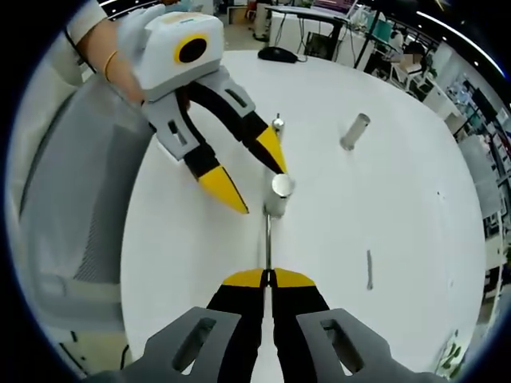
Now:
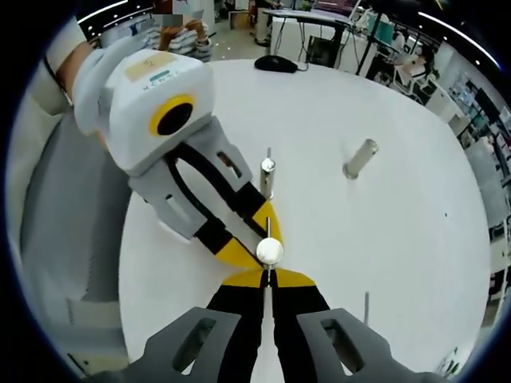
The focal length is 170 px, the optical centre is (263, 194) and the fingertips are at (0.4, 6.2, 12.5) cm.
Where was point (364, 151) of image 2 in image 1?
[358, 124]
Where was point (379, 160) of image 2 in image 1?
[374, 137]
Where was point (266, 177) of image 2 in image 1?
[276, 132]
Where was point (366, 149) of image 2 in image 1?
[359, 122]
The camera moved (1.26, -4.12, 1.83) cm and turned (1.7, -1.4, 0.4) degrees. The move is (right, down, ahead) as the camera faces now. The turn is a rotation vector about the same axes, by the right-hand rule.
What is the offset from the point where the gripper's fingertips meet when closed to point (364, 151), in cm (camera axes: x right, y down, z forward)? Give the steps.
Same point in image 1: (358, 124)
Lens distortion: too large to triangulate
Estimated depth ≈ 17.0 cm
Right of the camera ≈ 12.0 cm
Down from the camera ≈ -5.1 cm
From the fingertips = (right, down, depth) - fingertips = (12.0, -5.1, 17.0) - (0.4, 6.2, 12.5) = (11.6, -11.3, 4.5) cm
Would closing now pinch that exact spot? no
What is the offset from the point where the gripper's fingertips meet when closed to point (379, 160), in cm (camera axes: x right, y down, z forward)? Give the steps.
Same point in image 1: (374, 137)
Lens distortion: too large to triangulate
Estimated depth ≈ 23.6 cm
Right of the camera ≈ 19.8 cm
Down from the camera ≈ -5.8 cm
From the fingertips = (right, down, depth) - fingertips = (19.8, -5.8, 23.6) - (0.4, 6.2, 12.5) = (19.4, -12.0, 11.1) cm
Would closing now pinch that exact spot? no
